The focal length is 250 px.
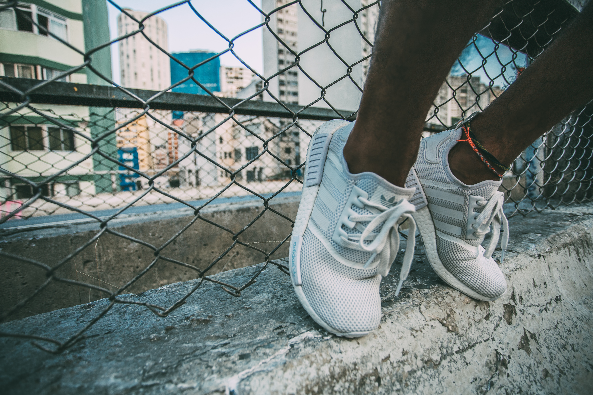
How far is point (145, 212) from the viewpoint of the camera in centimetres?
269

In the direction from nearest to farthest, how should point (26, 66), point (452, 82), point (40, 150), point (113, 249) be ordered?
point (113, 249) → point (40, 150) → point (452, 82) → point (26, 66)

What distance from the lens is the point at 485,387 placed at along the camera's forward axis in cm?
68

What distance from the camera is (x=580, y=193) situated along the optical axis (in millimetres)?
1904

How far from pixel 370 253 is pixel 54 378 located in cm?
69

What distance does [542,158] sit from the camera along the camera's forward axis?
7.39 ft

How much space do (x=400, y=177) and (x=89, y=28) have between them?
49.0 feet

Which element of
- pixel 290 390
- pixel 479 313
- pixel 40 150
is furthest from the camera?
pixel 40 150

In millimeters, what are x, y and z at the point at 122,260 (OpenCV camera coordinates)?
(-1189, 432, 1726)

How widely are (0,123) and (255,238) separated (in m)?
1.79

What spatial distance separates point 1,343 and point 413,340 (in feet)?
3.11

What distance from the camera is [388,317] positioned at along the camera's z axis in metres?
0.67

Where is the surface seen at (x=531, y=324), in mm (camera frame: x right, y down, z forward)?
(783, 424, 840)

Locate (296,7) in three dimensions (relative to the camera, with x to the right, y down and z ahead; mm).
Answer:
(-45, -19419, 25688)

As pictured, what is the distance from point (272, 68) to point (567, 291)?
26659 mm

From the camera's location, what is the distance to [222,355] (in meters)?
0.54

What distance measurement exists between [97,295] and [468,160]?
213 cm

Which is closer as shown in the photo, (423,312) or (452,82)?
(423,312)

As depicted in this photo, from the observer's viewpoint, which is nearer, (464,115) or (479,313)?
(479,313)

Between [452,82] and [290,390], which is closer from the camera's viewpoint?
[290,390]

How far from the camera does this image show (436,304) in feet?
2.40

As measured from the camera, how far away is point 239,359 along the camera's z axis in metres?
0.52

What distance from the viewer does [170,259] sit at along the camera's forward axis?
24.6 inches
